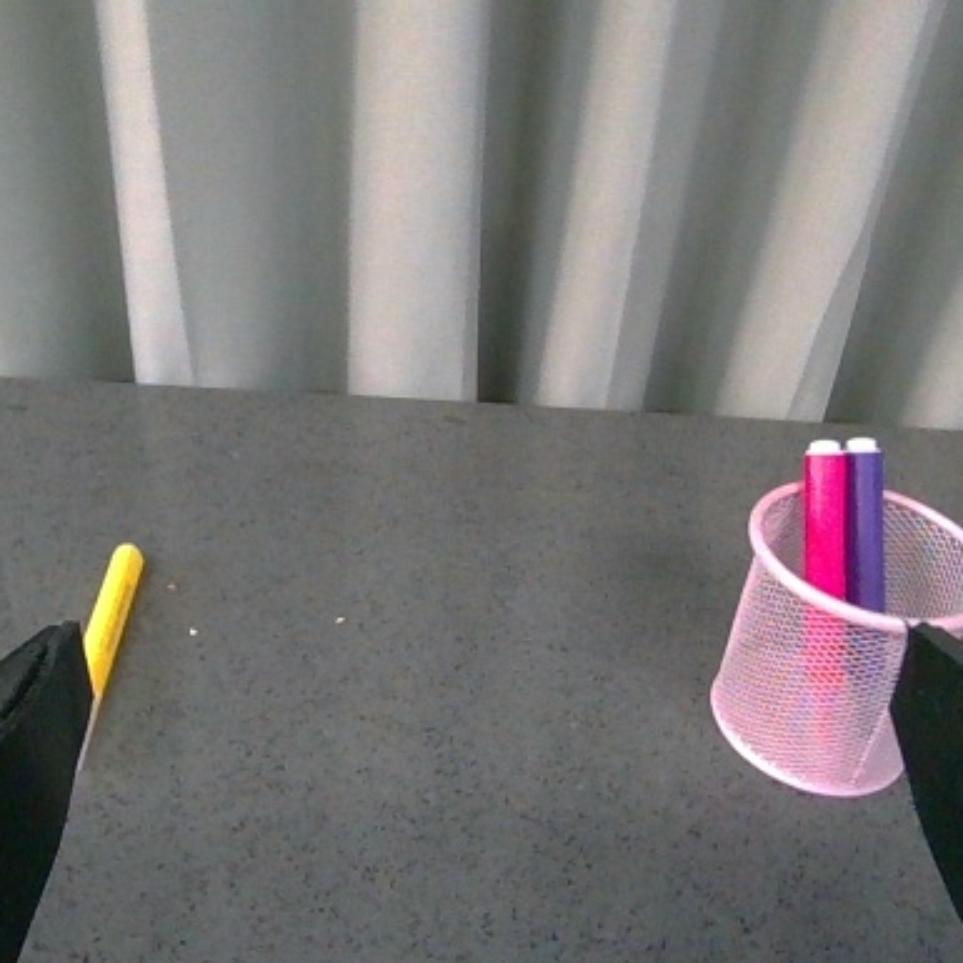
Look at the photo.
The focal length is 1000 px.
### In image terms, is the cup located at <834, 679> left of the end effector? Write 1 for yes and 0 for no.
0

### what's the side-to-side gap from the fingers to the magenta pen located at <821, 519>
Should be 157 mm to the right.

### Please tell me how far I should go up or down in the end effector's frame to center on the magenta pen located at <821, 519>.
It's 143 mm down.

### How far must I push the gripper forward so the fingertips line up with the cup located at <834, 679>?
201 mm more.

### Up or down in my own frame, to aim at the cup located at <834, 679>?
Down, in the image.

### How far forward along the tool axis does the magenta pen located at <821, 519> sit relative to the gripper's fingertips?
Estimated 241 mm.

